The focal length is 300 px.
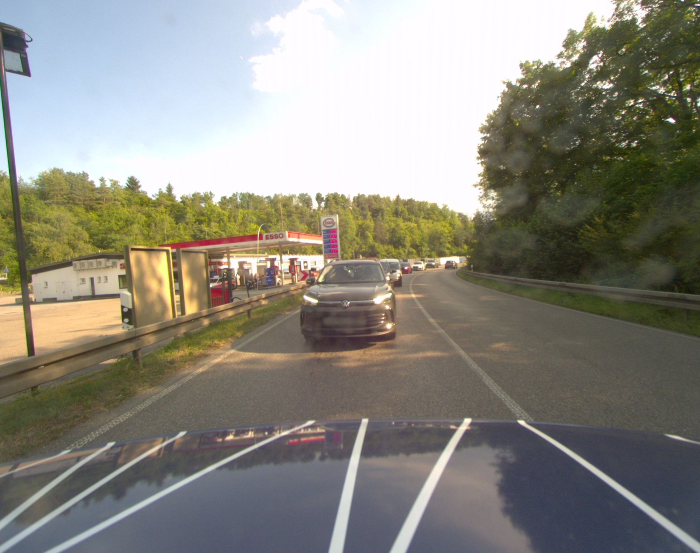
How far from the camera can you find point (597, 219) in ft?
42.6

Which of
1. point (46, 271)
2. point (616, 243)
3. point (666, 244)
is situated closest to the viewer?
point (666, 244)

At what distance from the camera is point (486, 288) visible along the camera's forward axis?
17.6 meters

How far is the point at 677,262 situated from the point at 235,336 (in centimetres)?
1340

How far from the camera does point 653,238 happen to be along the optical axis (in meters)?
9.71

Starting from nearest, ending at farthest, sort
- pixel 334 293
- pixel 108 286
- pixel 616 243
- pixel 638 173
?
pixel 334 293
pixel 616 243
pixel 638 173
pixel 108 286

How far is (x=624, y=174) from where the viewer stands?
15.3m

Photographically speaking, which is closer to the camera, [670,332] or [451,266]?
[670,332]

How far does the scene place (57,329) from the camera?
573 inches

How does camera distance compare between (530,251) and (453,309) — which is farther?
(530,251)

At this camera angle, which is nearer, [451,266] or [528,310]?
[528,310]

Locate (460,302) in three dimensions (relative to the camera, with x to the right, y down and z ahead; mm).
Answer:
(4422, 1025, 11831)

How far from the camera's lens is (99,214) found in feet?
259

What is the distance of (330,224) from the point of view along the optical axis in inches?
1218

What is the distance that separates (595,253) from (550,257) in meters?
1.84

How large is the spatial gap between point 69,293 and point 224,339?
39761 millimetres

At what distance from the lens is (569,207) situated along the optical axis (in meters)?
15.2

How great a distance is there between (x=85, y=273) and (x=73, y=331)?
2695cm

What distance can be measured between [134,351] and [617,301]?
1061 centimetres

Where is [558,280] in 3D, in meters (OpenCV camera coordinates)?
(10.03, 0.18, 14.03)

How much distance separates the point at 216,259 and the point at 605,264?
41.1 m

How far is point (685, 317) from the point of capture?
19.6 feet

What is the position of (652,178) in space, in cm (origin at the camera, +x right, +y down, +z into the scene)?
(1558, -504, 1463)
